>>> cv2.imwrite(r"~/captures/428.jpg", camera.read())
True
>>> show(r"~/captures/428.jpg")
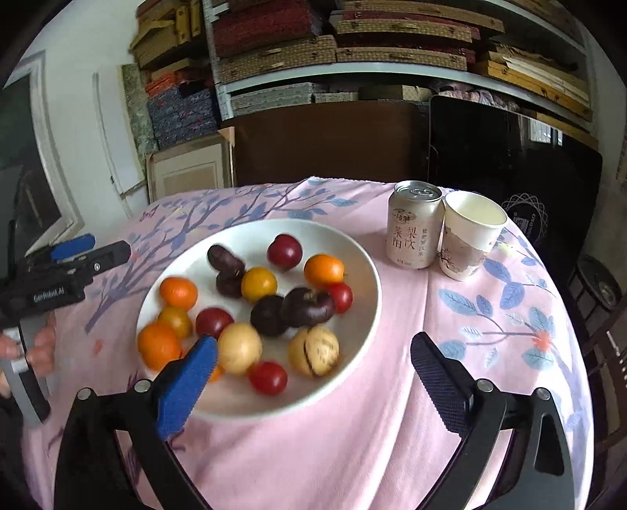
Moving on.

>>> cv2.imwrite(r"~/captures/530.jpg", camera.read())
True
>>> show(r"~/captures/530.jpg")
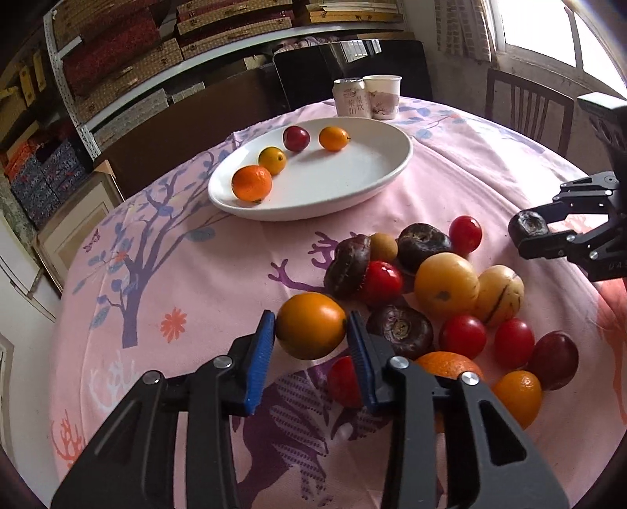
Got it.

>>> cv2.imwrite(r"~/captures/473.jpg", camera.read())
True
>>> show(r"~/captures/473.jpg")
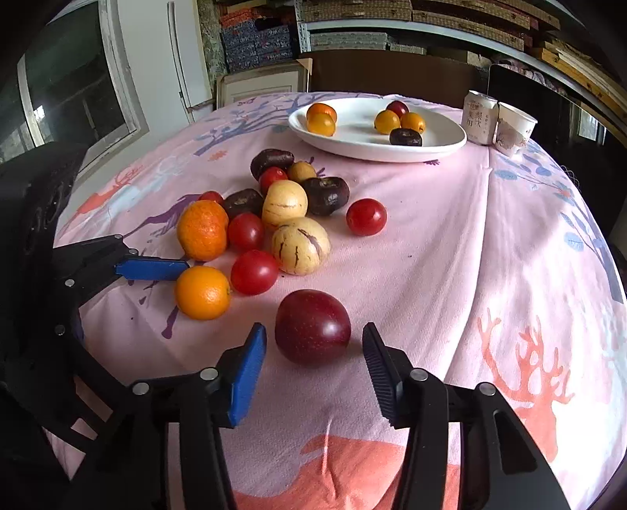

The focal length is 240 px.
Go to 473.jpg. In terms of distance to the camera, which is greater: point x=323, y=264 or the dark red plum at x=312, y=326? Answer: point x=323, y=264
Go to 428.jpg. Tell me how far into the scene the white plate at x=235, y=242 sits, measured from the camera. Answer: 31.3 cm
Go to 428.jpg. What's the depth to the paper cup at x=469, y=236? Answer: 19.7 cm
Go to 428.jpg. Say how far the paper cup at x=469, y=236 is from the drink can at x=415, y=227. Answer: 5.9 cm
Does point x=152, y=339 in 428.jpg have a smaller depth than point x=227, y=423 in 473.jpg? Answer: no
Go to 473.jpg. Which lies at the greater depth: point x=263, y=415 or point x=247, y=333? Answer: point x=247, y=333
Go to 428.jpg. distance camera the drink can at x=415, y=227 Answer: 23.1 cm
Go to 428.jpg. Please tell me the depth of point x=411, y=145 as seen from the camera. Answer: 81.8 cm
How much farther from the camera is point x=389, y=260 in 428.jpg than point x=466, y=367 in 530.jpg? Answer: 20.0 cm
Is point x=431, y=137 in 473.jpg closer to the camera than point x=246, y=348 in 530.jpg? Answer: no
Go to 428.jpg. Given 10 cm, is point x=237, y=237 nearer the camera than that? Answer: no
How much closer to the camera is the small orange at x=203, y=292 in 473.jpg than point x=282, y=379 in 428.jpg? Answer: 2.8 cm
